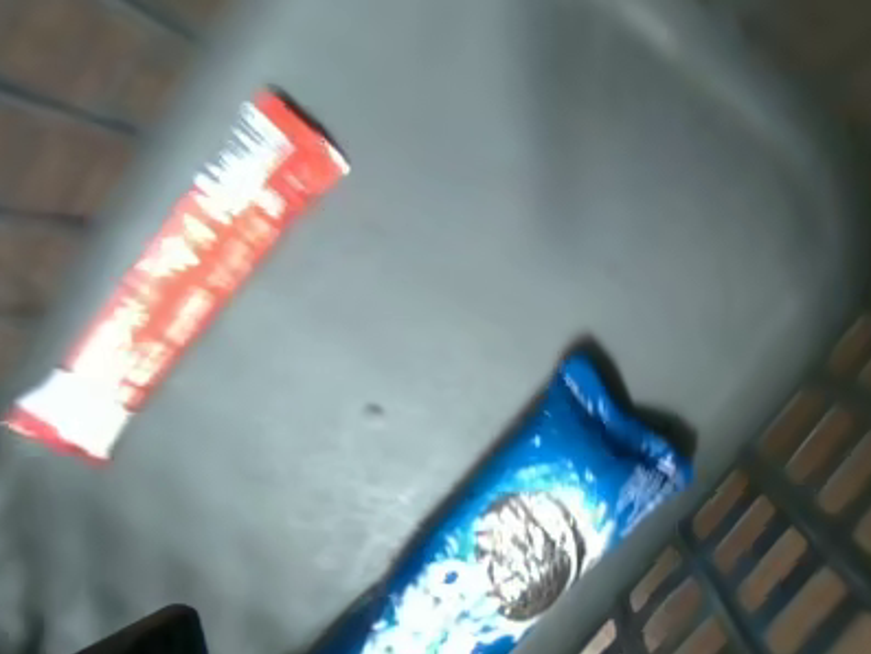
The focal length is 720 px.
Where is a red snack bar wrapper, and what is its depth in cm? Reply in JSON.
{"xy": [279, 163], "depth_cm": 24.8}
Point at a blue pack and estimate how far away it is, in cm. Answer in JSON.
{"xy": [586, 470], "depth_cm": 25.1}
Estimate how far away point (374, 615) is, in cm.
26.9
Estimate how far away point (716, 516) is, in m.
0.24
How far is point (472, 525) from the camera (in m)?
0.26
